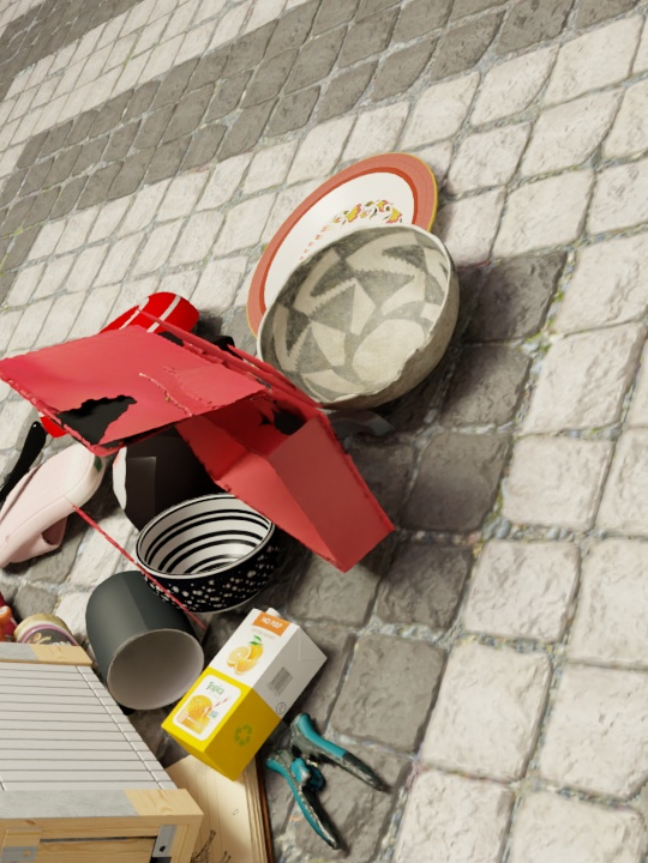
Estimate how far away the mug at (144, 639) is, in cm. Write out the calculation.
Endpoints: (108, 577), (172, 704)
Actual span ≈ 12.2 cm
Span in pixels = √((172 − 108)² + (704 − 577)²) = 142 px
Focal length ≈ 1100 px
Distance = focal length × actual span ÷ span in pixels = 1100 × 12.2 ÷ 142 = 94.5 cm
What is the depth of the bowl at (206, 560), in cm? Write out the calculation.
Endpoints: (134, 554), (279, 554)
Actual span ≈ 12.2 cm
Span in pixels = 279 − 134 = 145 px
Distance = focal length × actual span ÷ span in pixels = 1100 × 12.2 ÷ 145 = 92.6 cm
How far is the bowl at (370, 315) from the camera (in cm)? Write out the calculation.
Endpoints: (262, 317), (458, 315)
Actual span ≈ 16.4 cm
Span in pixels = √((458 − 262)² + (317 − 315)²) = 196 px
Distance = focal length × actual span ÷ span in pixels = 1100 × 16.4 ÷ 196 = 92.0 cm
